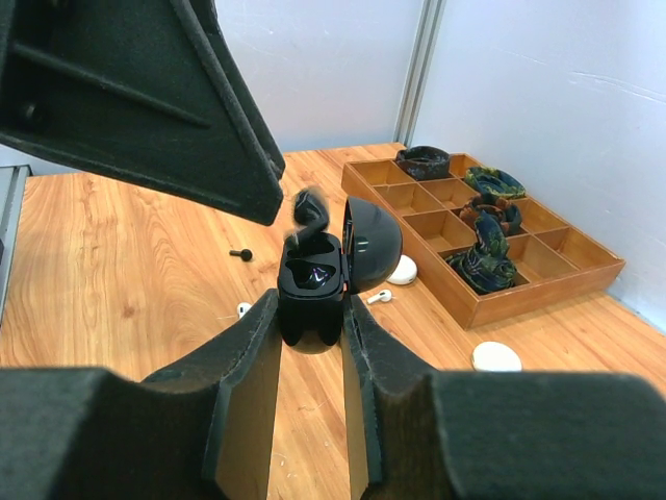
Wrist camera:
Question: Give me the range from the camera to point (55, 92). Measure in millimeters.
Answer: 108 mm

Question: Range to point (412, 356), in millimeters?
Answer: 87 mm

Question: Taking depth into account, what's the distance between point (412, 356) and point (235, 364), in millimeters?
Answer: 37 mm

Question: What's the as-the-crow-flies distance from point (315, 124) to point (228, 478), in millimeters?
Answer: 814 mm

Question: Need the farther of point (139, 365) and point (228, 478) from the camera.
Answer: Point (139, 365)

Question: From the camera, how far is point (235, 364), in millimeters?
Answer: 82 mm

Question: Estimate the real-world distance between point (139, 365) and point (55, 92). Measure in millimeters.
Answer: 333 mm

Question: Does point (274, 48) lie farther from the camera than point (315, 124)? (yes/no)
Answer: No

